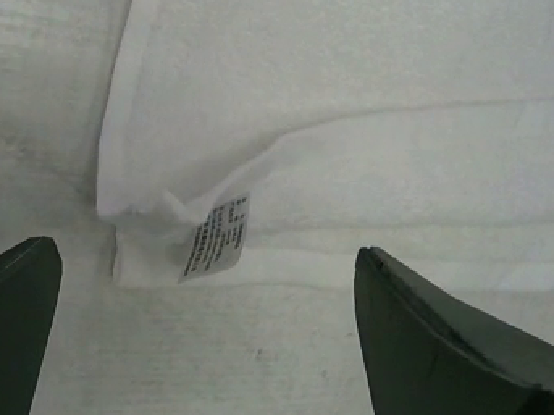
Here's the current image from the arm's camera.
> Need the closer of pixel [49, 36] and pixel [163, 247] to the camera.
pixel [49, 36]
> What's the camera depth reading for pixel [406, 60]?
about 26.3 centimeters
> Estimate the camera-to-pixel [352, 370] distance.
about 28.9 centimeters
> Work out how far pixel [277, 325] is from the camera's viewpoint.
about 26.0 centimeters
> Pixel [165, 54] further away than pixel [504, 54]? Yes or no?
no
